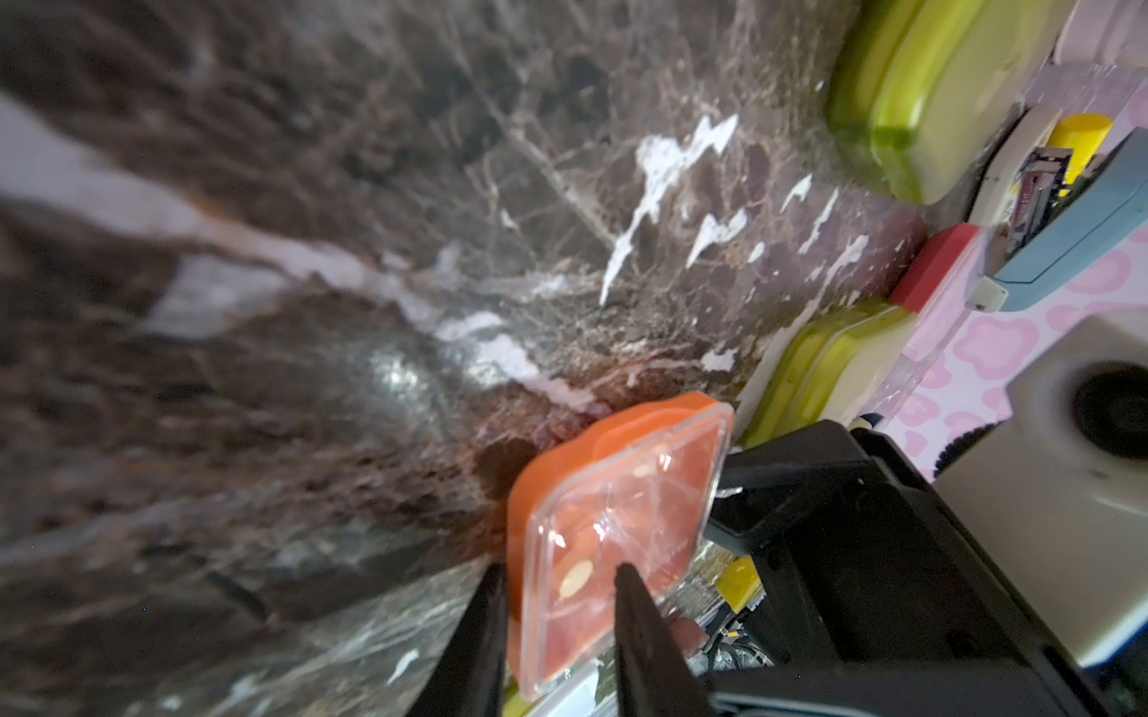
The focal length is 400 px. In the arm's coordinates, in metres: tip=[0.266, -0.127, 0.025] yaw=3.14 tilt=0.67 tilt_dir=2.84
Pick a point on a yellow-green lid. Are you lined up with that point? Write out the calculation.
Yellow-green lid: pixel (939, 63)
Where the gripper would land, going straight down: (560, 584)
Offset right in the image ≈ 0.095 m
Offset up in the image ≈ 0.093 m
Image right, in the arm's axes = (cos(yaw), sin(yaw)) = (cos(3.14), sin(3.14)) = (-1.000, 0.002)
Image up, in the arm's axes = (-sin(yaw), cos(yaw)) = (-0.002, -1.000)
Move = offset right · image right + offset up · image up = 0.095 · (-1.000, 0.002) + 0.093 · (-0.002, -1.000) = (-0.095, -0.093) m
Goal = tip + move = (0.266, -0.127) + (-0.095, -0.093) = (0.171, -0.220) m
Distance to move = √((-0.095)² + (-0.093)²) = 0.133 m
Lined up (within 0.02 m)? 0.133 ≥ 0.02, so no
